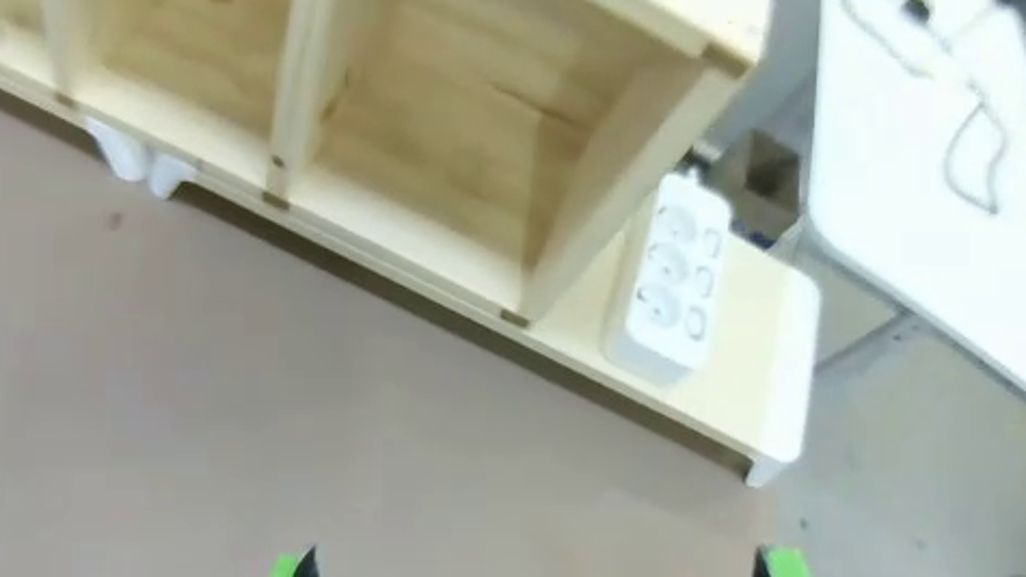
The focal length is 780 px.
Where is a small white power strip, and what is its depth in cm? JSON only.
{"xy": [662, 312], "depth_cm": 56.8}
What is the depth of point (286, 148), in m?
0.47
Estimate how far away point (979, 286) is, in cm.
94.4
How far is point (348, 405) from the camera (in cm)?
55.0
